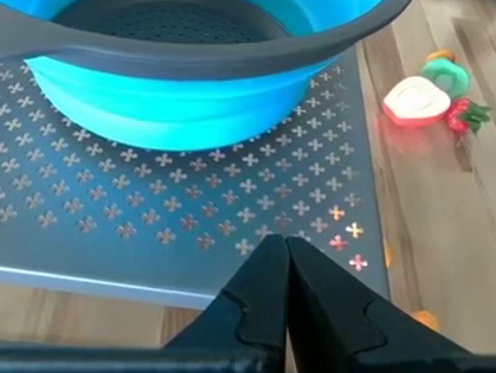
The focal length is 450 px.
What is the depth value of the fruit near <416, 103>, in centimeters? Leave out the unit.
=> 46.1
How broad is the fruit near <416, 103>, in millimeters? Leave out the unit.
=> 58
